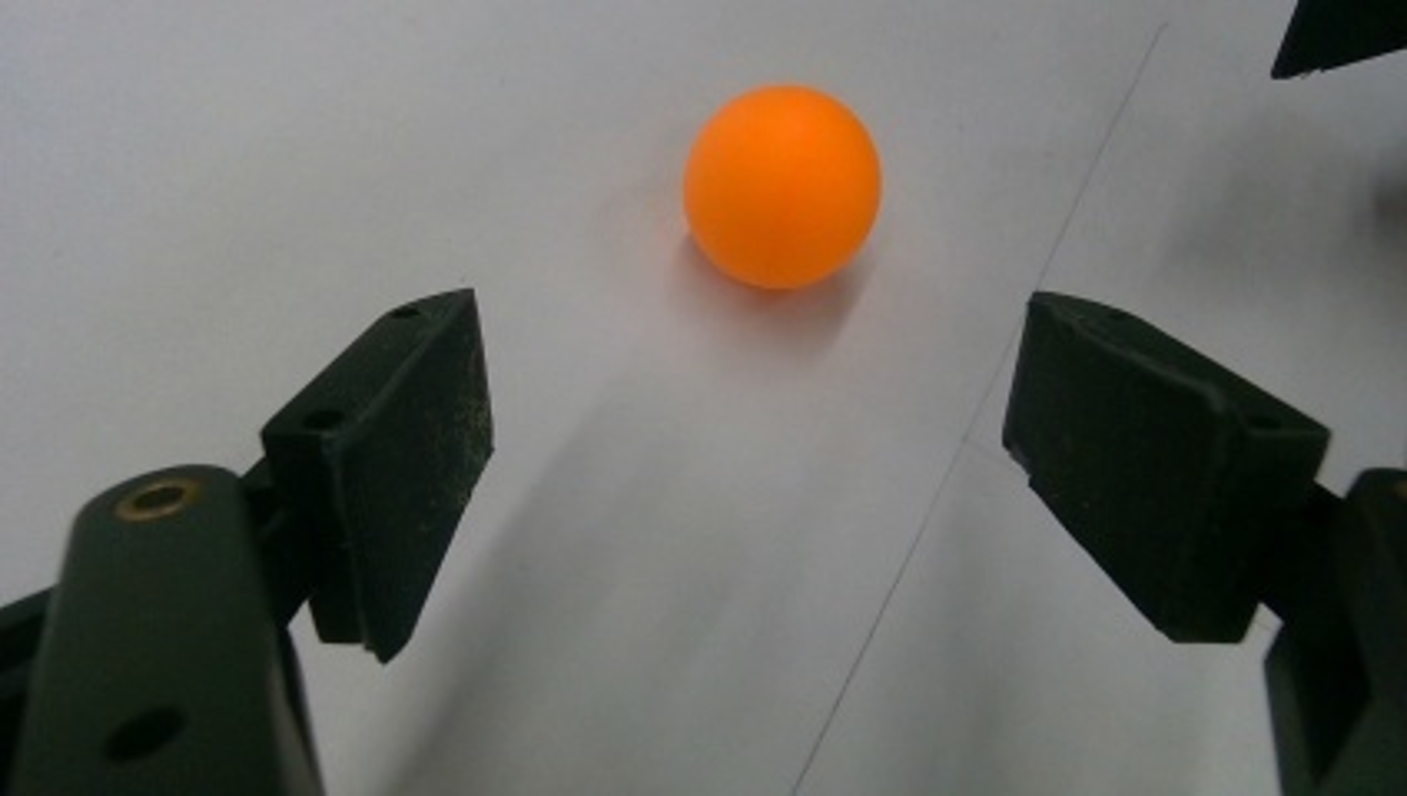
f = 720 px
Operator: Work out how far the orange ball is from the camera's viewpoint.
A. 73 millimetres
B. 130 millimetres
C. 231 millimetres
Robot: B.
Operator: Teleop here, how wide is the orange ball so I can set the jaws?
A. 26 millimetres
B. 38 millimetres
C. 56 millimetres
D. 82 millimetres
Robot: B.
